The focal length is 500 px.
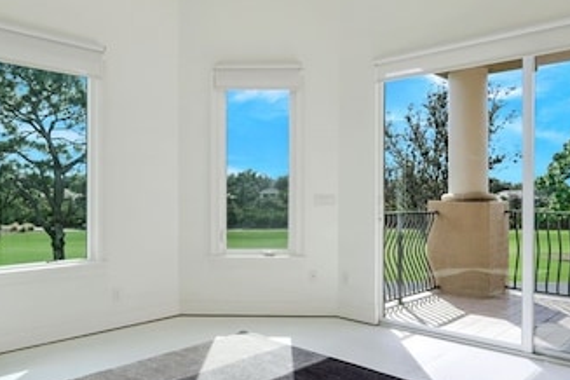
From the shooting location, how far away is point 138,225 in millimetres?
4415

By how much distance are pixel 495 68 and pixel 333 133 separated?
4.68ft

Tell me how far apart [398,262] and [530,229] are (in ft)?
3.87

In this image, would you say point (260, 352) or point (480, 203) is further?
point (480, 203)

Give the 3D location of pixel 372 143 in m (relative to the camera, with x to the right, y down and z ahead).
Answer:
(0.76, -0.41, 4.69)

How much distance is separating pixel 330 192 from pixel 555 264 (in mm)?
1866

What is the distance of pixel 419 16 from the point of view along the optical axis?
4.44 meters

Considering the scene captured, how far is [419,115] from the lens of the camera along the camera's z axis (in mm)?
4648

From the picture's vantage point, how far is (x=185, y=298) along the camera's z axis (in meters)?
4.74

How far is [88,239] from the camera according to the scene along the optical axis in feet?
13.5

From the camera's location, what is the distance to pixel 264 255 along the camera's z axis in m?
4.86

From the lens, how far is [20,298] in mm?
3531

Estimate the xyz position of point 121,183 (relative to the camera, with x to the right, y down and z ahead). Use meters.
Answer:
(-1.48, -0.05, 4.28)

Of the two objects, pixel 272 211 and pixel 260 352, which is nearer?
pixel 260 352

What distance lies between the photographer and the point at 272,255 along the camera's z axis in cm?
489

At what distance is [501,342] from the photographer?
404 cm

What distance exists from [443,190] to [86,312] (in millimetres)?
3260

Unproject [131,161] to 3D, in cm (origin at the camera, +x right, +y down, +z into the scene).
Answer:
(-141, -26, 437)

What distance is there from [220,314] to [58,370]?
1.84m

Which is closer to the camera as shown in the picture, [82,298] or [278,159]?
[82,298]

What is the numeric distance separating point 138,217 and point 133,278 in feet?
1.84
